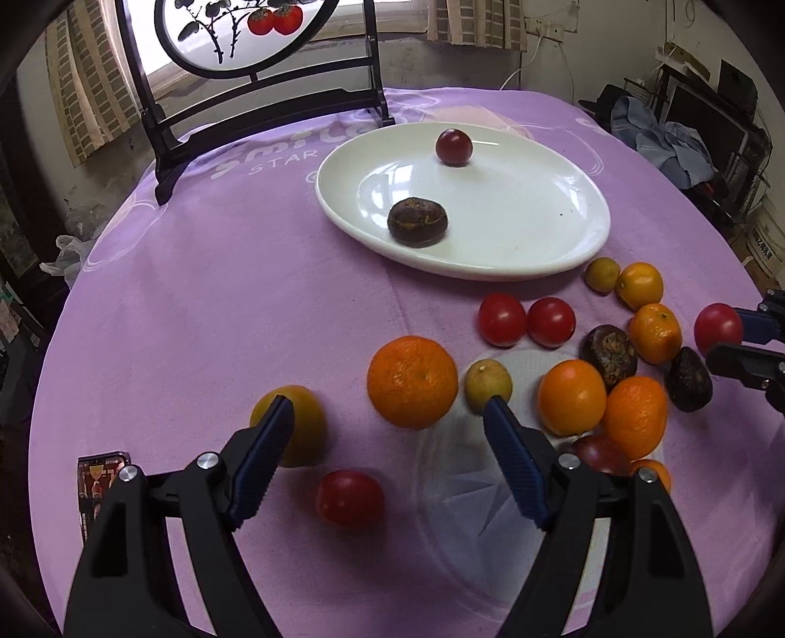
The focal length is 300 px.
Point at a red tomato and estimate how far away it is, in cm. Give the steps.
Pixel: (503, 315)
Opposite edges: (502, 293), (502, 347)
Size in pixels = 347 − 293 = 54 px
Actual size ≈ 3.0 cm
Depth = focal length × actual size ÷ size in pixels = 300 × 3.0 ÷ 54 = 16.7 cm
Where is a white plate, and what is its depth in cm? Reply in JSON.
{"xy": [524, 213], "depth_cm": 22.9}
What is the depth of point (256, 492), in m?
0.073
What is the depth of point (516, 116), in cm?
36.1
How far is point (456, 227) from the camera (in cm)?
22.0
